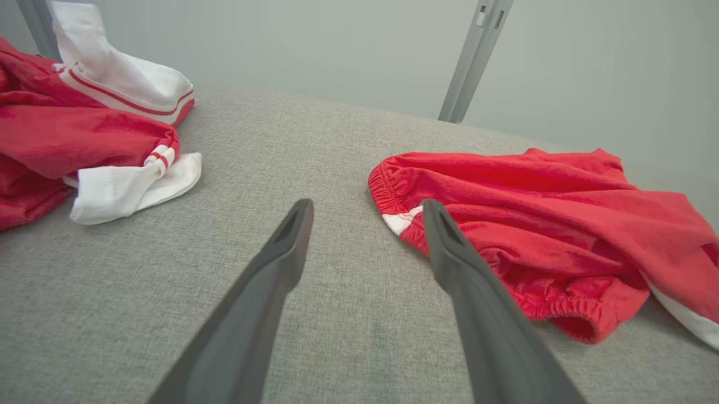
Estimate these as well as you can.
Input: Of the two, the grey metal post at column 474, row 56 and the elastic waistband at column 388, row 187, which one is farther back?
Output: grey metal post
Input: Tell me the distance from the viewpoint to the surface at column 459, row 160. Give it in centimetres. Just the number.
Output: 20.0
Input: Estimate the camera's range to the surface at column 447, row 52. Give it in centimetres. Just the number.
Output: 58.5
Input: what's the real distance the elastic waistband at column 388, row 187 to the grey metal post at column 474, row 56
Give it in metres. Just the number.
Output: 0.527
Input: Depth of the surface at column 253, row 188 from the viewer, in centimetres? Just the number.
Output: 20.9
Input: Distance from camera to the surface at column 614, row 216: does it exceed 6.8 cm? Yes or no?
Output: Yes.
